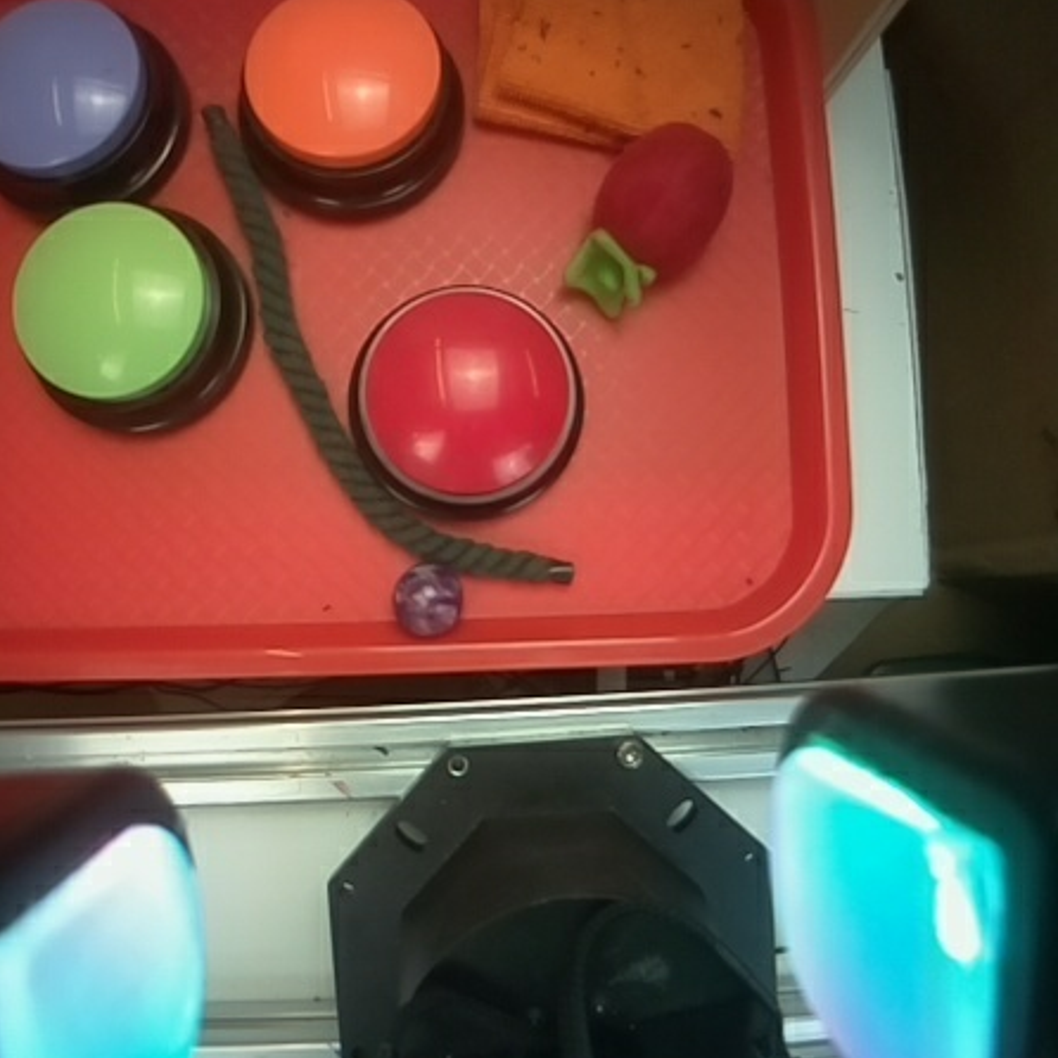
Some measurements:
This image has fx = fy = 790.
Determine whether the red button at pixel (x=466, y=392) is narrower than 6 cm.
No

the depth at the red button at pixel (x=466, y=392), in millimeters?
About 267 mm

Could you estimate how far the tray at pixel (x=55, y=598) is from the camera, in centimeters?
About 29.1 cm

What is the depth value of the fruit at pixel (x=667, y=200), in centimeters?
About 26.9 cm

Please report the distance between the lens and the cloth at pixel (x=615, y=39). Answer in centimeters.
About 29.7 cm

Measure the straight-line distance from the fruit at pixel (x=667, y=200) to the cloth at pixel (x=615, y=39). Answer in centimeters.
About 8.4 cm

